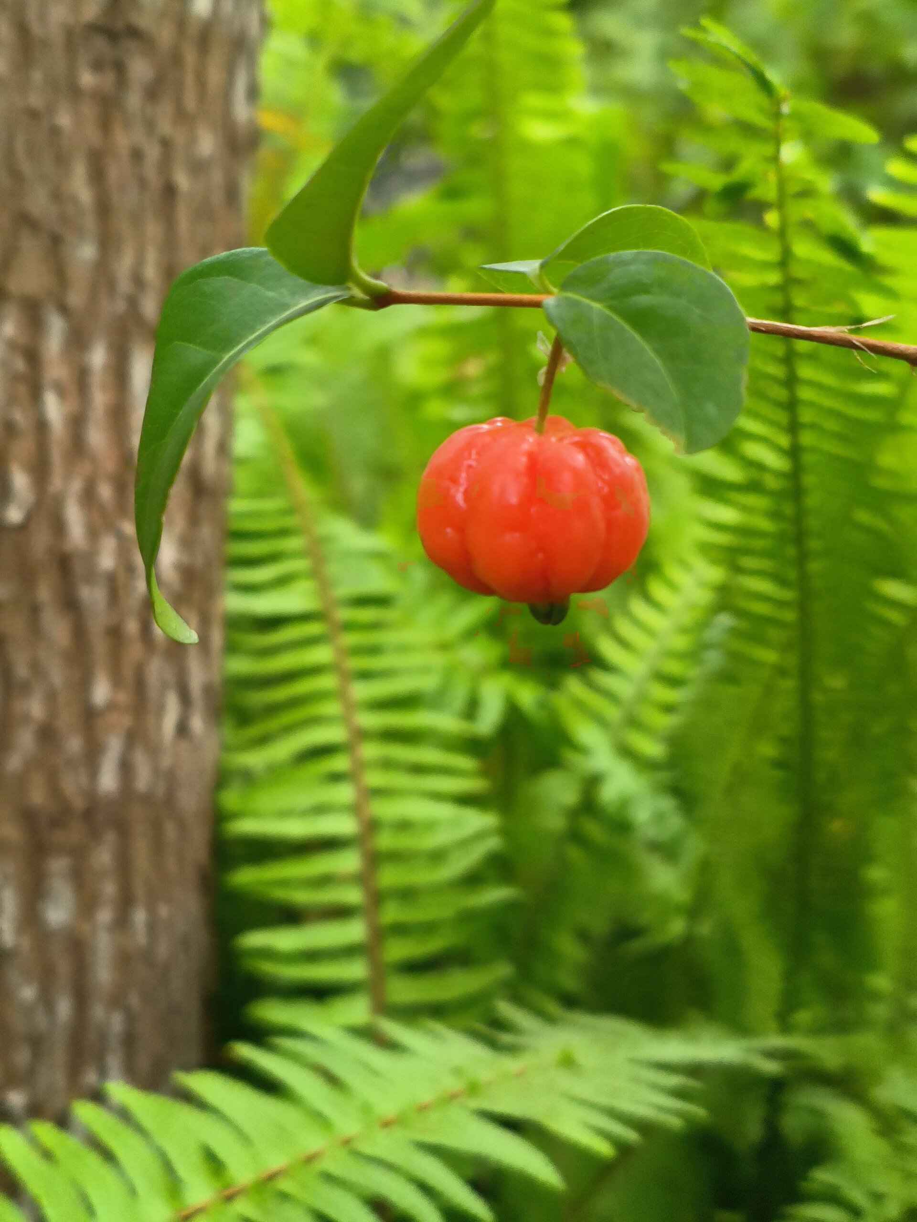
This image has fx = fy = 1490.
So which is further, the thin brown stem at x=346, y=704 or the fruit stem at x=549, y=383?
the thin brown stem
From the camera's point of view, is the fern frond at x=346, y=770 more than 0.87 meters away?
nope
